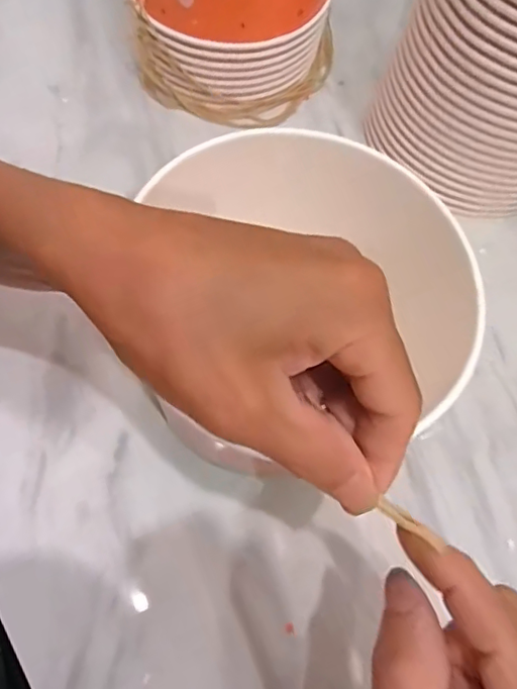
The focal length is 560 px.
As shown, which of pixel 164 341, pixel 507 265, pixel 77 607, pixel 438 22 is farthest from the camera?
pixel 507 265

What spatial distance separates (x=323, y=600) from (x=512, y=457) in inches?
6.09

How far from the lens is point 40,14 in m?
0.476

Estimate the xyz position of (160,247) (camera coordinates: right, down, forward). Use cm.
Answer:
(-3.2, -3.1, 17.3)

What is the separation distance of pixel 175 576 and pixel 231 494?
2.19 inches

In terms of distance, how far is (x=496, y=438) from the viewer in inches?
15.41

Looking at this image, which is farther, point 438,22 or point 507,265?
point 507,265

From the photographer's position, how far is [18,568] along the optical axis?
12.20 inches

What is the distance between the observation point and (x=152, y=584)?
0.321 meters

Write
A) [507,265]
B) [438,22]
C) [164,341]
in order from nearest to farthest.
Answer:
[164,341], [438,22], [507,265]

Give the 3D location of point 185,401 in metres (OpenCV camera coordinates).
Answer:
(-0.024, 0.017, 0.175)

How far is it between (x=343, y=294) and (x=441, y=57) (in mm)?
289

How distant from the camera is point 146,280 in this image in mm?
170

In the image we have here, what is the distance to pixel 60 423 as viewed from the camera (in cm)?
34.1

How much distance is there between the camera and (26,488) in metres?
0.324

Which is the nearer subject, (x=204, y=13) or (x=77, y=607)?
(x=77, y=607)

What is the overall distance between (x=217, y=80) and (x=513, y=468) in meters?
0.347

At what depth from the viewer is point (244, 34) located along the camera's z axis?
0.405 metres

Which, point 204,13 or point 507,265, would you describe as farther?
point 507,265

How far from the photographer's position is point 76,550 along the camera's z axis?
0.319 metres

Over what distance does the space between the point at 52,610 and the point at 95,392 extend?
126 mm

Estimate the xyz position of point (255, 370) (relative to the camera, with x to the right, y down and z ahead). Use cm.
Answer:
(-0.2, 0.8, 17.5)
